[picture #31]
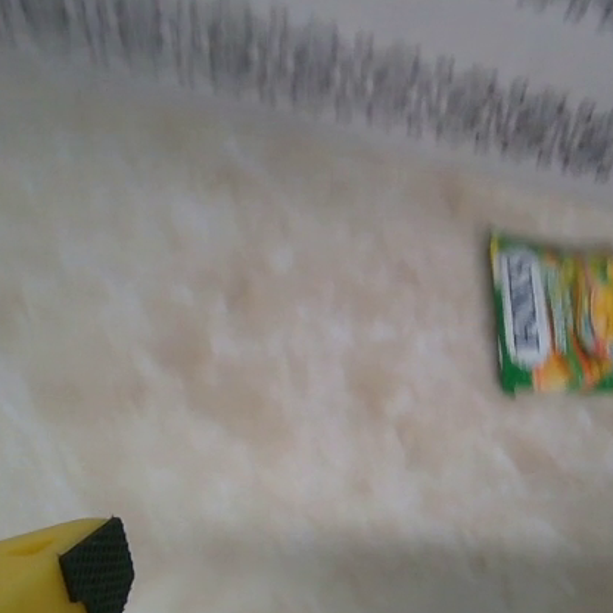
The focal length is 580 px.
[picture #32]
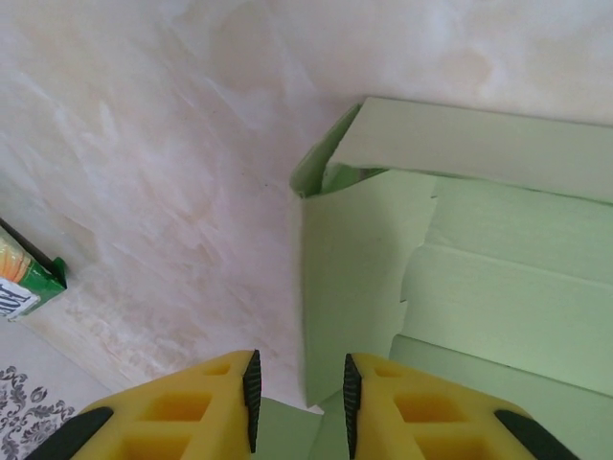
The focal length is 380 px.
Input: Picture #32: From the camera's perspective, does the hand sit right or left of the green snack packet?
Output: right
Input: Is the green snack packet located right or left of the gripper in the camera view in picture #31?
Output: right
